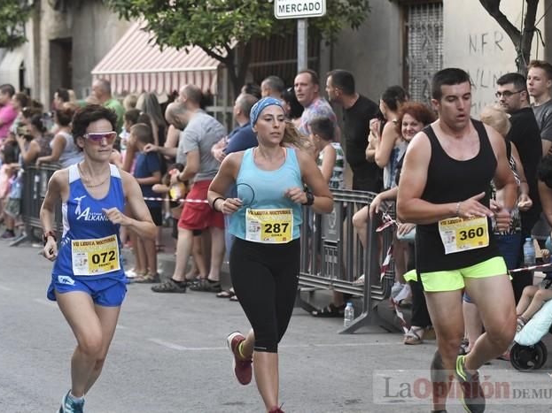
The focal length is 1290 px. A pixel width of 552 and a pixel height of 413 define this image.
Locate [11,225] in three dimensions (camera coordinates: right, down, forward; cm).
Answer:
(-373, 26, 1831)

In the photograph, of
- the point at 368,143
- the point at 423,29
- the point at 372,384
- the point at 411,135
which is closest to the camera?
the point at 372,384

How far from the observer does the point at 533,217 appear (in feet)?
31.8

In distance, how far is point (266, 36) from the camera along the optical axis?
16.0 metres

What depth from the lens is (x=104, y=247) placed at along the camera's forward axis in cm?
712

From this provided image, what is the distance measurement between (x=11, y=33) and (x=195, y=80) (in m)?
9.41

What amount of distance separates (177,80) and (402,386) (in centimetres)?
1101

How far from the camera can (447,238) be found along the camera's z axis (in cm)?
681

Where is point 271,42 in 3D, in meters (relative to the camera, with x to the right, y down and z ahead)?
(-0.06, -2.34, 18.49)

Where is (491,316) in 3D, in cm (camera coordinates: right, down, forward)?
(113, 57, 676)

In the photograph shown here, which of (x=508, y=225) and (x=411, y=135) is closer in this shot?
(x=508, y=225)

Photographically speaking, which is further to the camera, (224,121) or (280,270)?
(224,121)

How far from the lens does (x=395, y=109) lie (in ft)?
36.1

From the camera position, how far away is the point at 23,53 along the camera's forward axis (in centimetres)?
2887

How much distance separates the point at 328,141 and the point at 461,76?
4729 millimetres

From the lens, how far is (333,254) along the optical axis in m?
11.3

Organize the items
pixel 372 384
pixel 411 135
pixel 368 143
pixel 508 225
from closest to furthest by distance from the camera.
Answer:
pixel 508 225 → pixel 372 384 → pixel 411 135 → pixel 368 143

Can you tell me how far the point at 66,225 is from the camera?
7180 mm

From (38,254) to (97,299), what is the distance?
384 inches

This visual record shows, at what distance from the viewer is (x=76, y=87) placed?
26.3 meters

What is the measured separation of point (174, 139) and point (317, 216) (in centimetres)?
353

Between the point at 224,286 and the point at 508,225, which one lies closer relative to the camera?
the point at 508,225

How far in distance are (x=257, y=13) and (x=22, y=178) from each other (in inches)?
169
